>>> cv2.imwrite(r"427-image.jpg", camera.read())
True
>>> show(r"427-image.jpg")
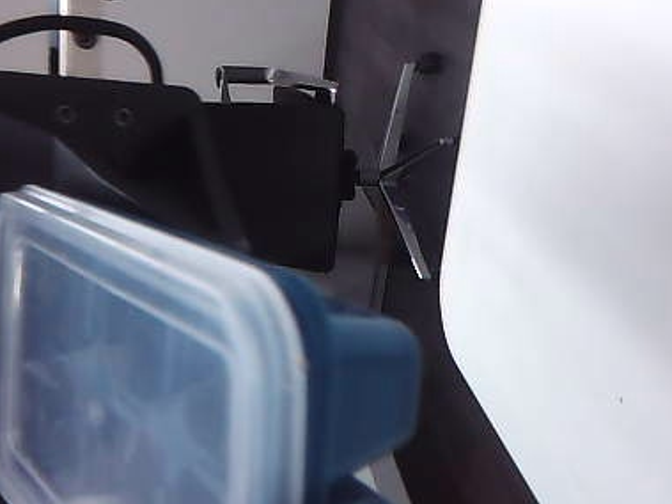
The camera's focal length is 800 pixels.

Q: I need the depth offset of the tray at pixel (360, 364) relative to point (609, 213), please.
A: about -8.9 inches
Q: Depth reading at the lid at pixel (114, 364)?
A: about 5.3 inches
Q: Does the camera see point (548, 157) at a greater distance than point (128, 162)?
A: yes
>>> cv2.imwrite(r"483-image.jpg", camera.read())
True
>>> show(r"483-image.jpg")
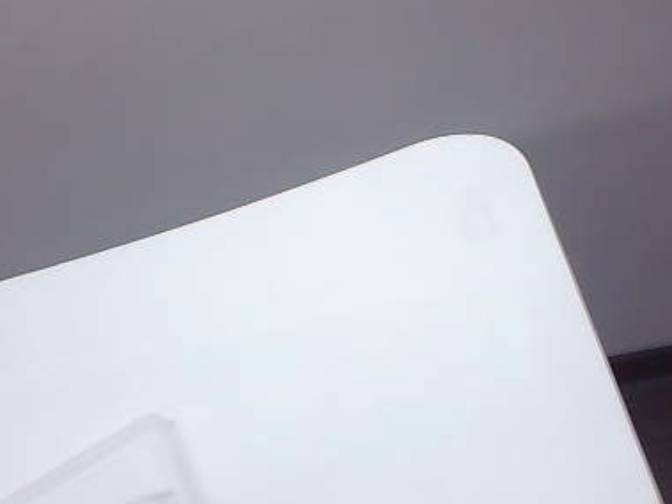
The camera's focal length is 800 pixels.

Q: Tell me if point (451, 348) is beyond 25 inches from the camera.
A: no
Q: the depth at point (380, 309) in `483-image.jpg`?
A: about 15.5 inches
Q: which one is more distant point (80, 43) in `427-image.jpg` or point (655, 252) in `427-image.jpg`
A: point (655, 252) in `427-image.jpg`
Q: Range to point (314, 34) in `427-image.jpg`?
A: about 128.1 inches
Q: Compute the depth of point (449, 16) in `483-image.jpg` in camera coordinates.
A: about 28.2 inches
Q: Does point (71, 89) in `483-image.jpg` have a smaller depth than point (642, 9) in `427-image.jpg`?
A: no
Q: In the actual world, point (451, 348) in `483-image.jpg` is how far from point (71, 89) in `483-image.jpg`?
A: about 21.0 inches
